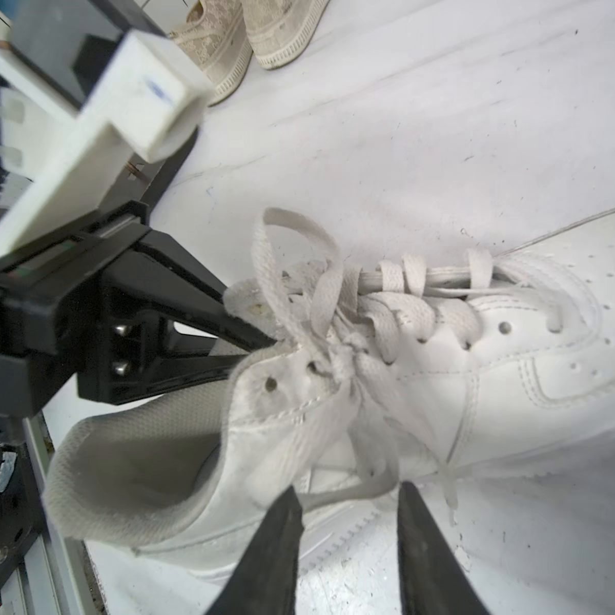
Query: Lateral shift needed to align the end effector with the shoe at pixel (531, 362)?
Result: Right: 63 millimeters
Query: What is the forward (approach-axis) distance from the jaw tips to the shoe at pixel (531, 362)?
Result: 36 millimeters
